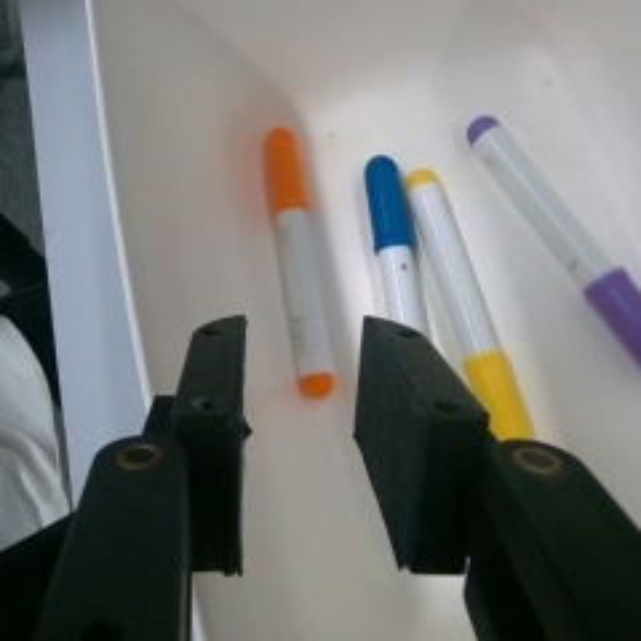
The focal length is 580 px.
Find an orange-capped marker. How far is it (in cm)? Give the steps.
Pixel: (287, 180)
Opposite edges: (278, 129), (319, 395)
Size in the image = sqrt((319 - 278)**2 + (395 - 129)**2) = 269 px
Real size ~ 12.9 cm
Depth = focal length * real size / size in the image = 580 * 12.9 / 269 = 27.8 cm
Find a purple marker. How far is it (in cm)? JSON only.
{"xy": [612, 295], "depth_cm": 22.7}
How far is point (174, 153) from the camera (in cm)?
19.6
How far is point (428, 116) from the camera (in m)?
0.276
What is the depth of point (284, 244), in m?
0.266
